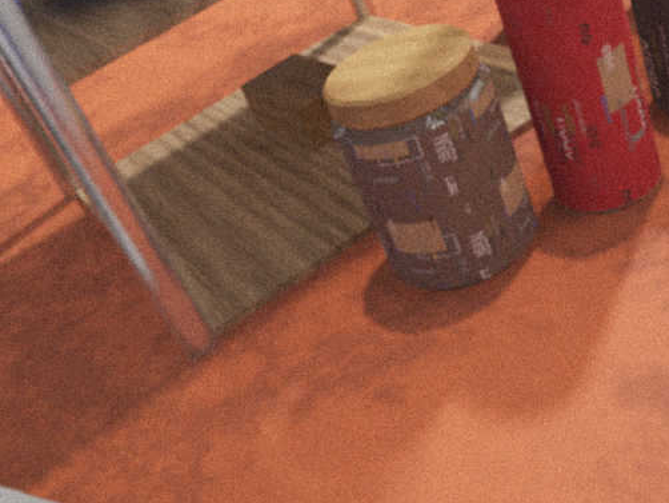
Please compare the can located at column 576, row 64 and the block located at column 293, row 100 and say which is nearer to the camera.
=> the can
what is the distance from camera to point column 7, row 91 minus the distance to the jar located at column 432, row 156
=> 27.7 cm
how far between the block located at column 293, row 100 and the jar located at column 432, row 156
=> 23.3 cm
Tell me how far into the scene point column 428, row 90 sits, measured from the camera.
=> 38.9 cm
Is point column 132, row 142 located more distant from the camera compared to point column 405, row 186?
=> yep
What distance is point column 135, row 226 from the camera at?
=> 44.3 cm
Which is farther from the spot the photo was taken from, point column 633, row 347 or point column 124, row 235?
=> point column 124, row 235
distance from the can located at column 576, row 64 to point column 405, row 186?
=> 9.1 cm
